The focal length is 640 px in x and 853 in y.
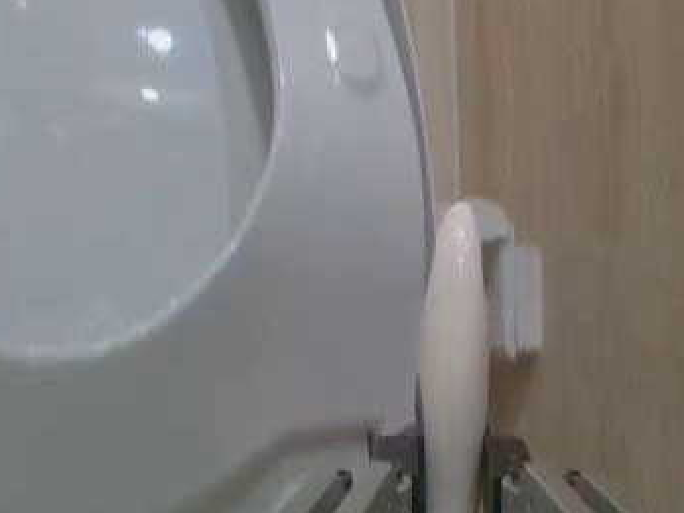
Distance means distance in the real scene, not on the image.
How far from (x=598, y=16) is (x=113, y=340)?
55.4 cm

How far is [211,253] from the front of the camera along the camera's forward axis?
0.40 metres

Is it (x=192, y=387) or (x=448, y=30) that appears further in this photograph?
(x=448, y=30)

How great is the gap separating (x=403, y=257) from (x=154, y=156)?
0.505ft

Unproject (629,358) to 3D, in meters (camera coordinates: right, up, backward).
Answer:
(0.282, -0.075, -0.596)

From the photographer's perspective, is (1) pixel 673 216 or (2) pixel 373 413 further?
(1) pixel 673 216

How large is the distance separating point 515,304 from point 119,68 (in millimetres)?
473

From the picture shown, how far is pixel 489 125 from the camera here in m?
0.81

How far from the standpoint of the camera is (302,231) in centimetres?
34.2

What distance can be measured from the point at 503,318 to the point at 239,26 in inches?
15.93

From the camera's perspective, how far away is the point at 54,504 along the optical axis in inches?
12.31

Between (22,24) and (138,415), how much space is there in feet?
0.61

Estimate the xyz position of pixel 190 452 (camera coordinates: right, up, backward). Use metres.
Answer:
(-0.074, -0.073, -0.331)

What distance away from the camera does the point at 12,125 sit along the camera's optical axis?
36.9 centimetres

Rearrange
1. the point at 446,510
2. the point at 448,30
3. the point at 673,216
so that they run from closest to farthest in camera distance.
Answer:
1. the point at 446,510
2. the point at 673,216
3. the point at 448,30

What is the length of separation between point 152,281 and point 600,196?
18.14 inches

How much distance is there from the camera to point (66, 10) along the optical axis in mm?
393

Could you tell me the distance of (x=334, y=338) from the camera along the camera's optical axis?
1.157ft

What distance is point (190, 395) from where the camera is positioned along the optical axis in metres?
0.32

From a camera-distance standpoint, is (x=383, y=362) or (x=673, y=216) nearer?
(x=383, y=362)

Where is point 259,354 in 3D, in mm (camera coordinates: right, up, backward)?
(-41, -37, -336)

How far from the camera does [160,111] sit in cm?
40.1

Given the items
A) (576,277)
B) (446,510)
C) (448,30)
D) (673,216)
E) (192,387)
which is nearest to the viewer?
(446,510)
